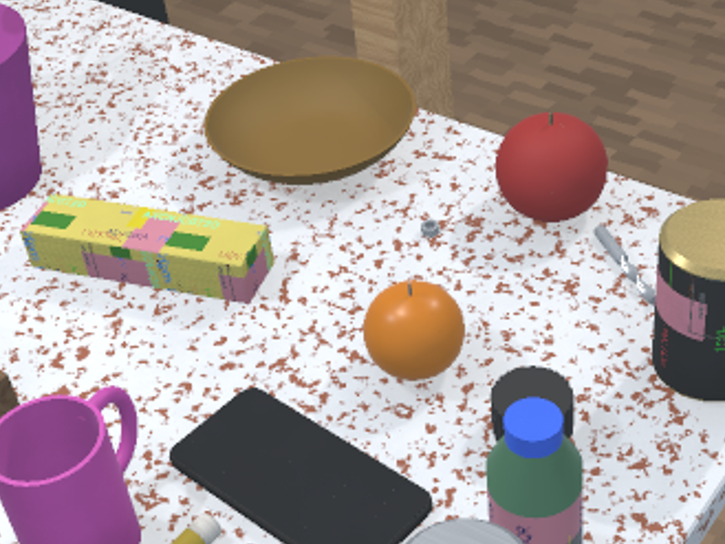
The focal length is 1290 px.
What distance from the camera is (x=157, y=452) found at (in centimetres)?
82.1

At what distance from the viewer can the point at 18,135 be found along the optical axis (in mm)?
1010

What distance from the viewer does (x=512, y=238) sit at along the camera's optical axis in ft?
3.10

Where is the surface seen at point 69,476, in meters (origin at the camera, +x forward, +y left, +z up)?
(0.690, 0.154, -0.108)

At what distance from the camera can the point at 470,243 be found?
0.95 m

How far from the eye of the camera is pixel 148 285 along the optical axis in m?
0.94

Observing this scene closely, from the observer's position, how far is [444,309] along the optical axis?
32.06 inches

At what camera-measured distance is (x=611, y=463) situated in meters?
0.78

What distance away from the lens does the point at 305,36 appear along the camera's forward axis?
2.79 m
